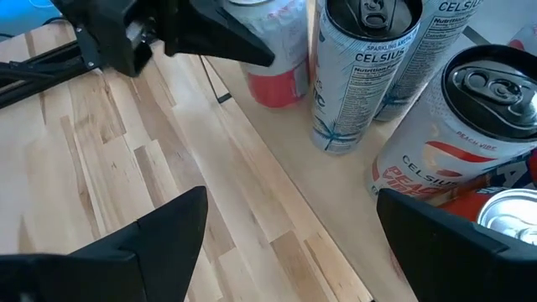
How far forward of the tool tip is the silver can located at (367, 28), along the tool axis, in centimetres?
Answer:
6.7 centimeters.
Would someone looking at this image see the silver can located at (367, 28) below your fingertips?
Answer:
No.
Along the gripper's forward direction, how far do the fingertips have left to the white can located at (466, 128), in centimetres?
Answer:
2.5 centimeters.
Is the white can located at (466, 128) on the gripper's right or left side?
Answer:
Right.
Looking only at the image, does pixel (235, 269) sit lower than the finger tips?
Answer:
Yes.
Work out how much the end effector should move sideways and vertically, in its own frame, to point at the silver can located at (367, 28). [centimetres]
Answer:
Right: 4.1 centimeters and up: 6.7 centimeters.
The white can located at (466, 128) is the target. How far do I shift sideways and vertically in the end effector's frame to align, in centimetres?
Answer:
Right: 7.9 centimeters and up: 2.2 centimeters.
